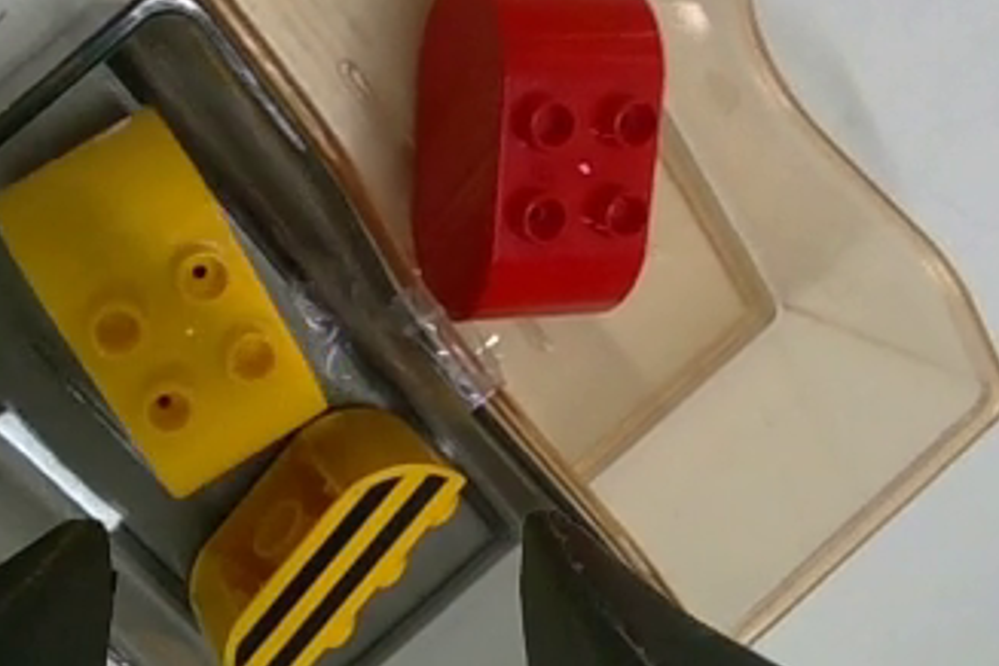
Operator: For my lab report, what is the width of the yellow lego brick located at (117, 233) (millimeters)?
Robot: 31 mm
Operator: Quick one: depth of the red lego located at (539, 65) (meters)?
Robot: 0.203 m
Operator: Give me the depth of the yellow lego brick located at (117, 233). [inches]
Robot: 7.4 in
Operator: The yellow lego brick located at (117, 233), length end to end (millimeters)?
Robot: 59 mm
